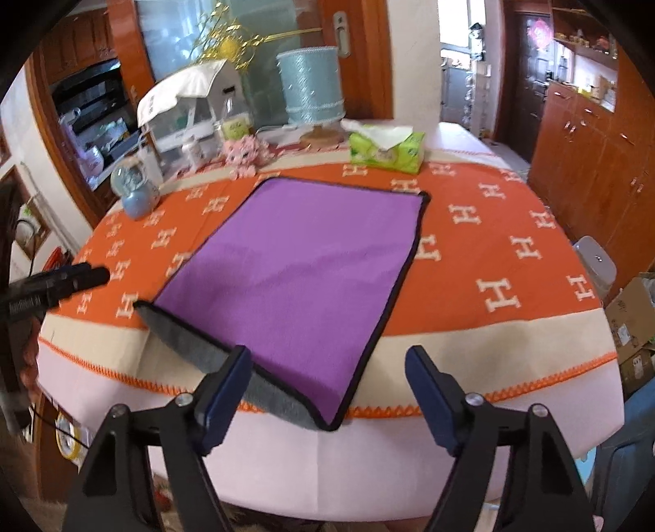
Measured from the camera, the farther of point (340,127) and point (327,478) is point (340,127).
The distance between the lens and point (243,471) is 0.168 meters.
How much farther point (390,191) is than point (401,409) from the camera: 0.180 meters.
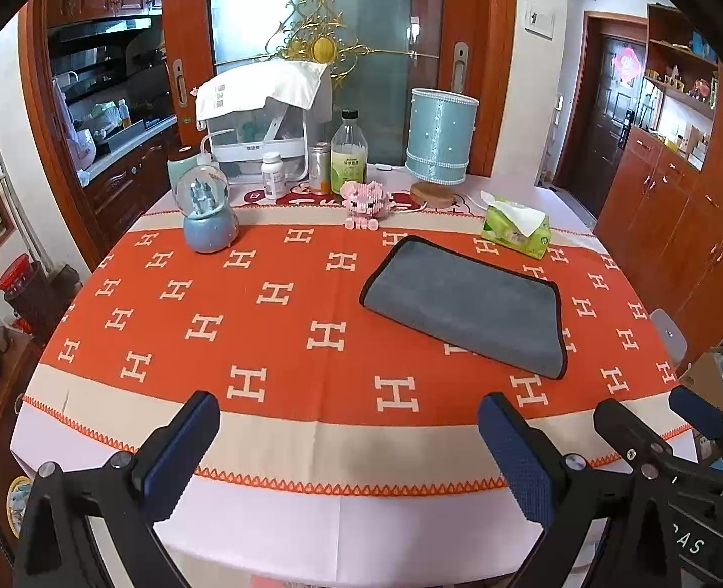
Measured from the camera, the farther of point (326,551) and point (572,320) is point (572,320).
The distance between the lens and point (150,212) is 0.632 meters.
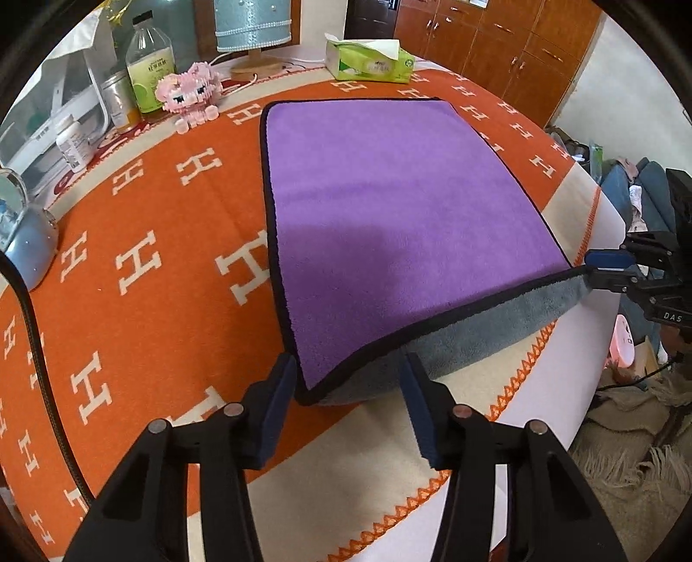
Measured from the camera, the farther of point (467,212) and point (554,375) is point (467,212).
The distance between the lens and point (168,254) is 0.178 meters.
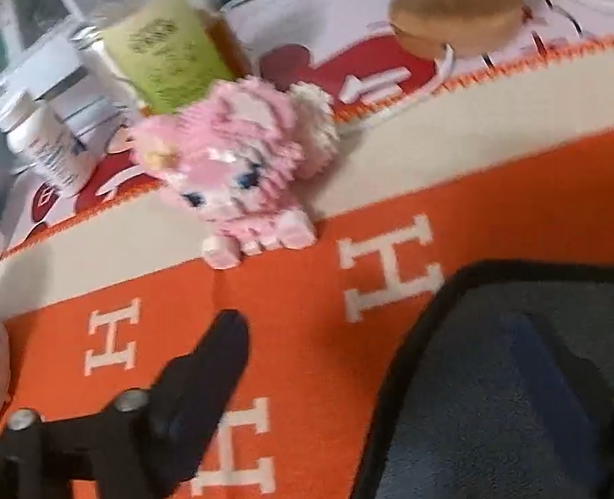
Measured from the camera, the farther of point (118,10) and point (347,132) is point (347,132).
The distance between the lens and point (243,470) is 0.169 meters.
